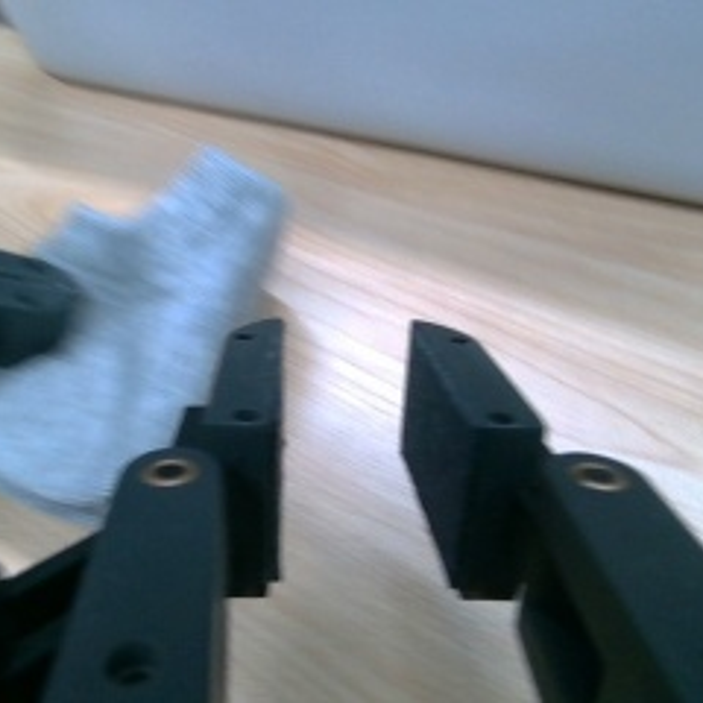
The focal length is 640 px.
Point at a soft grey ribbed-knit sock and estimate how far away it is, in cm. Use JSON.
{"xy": [45, 423], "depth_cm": 13.9}
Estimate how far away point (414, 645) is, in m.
0.119
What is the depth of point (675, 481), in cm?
12.9
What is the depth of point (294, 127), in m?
0.215
